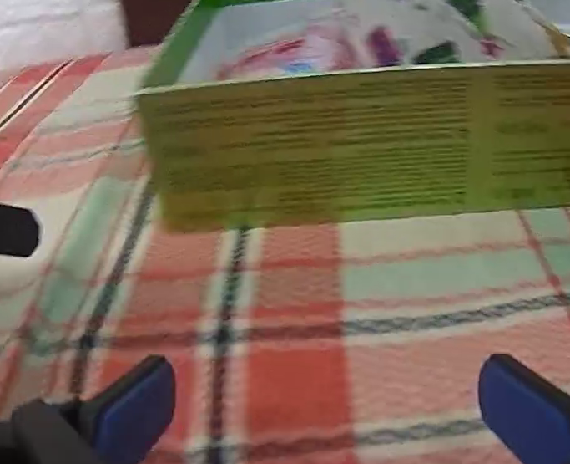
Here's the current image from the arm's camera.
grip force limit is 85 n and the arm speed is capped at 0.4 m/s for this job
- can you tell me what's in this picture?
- a green and yellowish box with printed text and some colourful wrapped items inside sits on a plaid cloth, with dark and blue gripper fingers at the edges.
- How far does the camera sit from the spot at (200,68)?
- 341 mm
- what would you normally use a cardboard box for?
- holding or storing things
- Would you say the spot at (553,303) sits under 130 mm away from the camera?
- Nope
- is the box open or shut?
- open
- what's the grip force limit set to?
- 85 n
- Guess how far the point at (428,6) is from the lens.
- 252 mm
